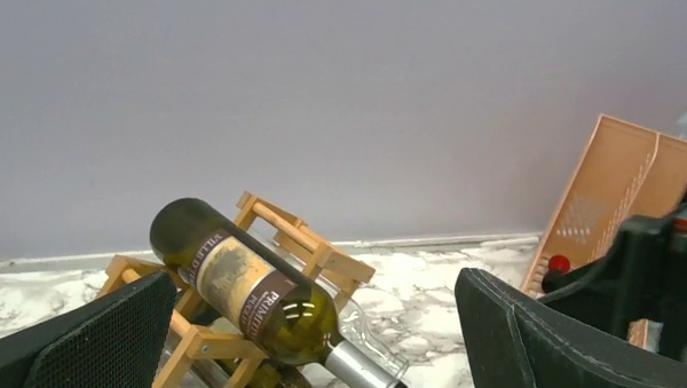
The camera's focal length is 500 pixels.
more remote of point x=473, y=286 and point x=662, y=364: Point x=473, y=286
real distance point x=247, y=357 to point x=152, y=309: 342 millimeters
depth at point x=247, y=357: 448 millimeters
